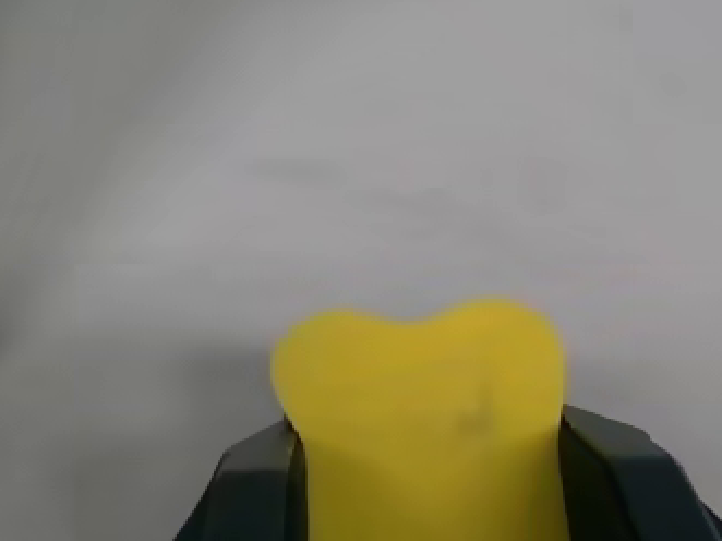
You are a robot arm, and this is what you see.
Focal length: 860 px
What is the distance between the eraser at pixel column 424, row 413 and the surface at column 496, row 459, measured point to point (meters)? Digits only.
0.009
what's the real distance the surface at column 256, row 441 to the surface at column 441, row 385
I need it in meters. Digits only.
0.021
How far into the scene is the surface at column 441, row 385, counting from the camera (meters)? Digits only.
0.094
